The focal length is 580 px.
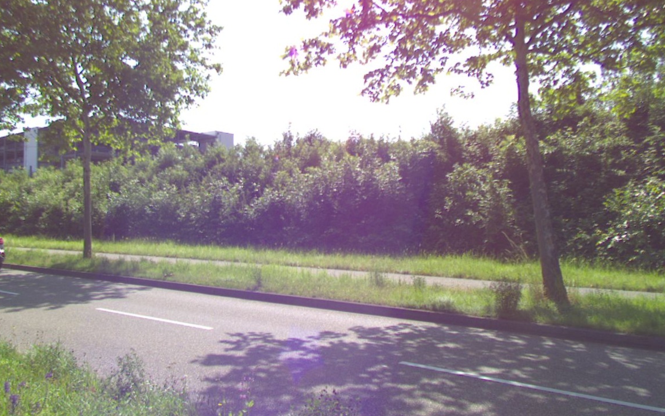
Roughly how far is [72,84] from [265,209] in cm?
1204

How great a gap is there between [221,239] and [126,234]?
26.6ft

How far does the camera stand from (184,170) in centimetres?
3799

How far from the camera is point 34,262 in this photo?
1859cm

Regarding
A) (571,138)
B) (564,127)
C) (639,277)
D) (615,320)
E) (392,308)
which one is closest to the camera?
(615,320)

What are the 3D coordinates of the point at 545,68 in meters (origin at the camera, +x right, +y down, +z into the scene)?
(4.79, -3.10, 13.87)

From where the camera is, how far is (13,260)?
1572 cm

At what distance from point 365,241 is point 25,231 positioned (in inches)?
1167

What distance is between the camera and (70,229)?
37790 mm

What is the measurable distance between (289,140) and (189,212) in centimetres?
842

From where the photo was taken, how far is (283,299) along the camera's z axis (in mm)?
11369

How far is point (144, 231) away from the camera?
111ft

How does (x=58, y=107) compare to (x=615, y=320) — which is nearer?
(x=615, y=320)

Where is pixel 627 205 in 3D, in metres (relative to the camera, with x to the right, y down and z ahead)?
(10.05, -0.07, 21.37)

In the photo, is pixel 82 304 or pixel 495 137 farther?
pixel 495 137

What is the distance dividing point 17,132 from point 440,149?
18722 millimetres

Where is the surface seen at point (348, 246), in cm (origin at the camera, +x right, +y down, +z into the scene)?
(61, 161, 2485)

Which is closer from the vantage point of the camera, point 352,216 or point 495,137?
point 352,216

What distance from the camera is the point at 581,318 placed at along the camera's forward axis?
8.82 meters

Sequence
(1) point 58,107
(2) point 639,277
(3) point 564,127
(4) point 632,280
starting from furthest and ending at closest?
(3) point 564,127 > (1) point 58,107 > (2) point 639,277 > (4) point 632,280

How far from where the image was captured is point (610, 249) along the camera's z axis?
65.2ft

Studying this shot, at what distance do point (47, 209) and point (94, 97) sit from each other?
90.3ft

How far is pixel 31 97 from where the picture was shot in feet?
67.1
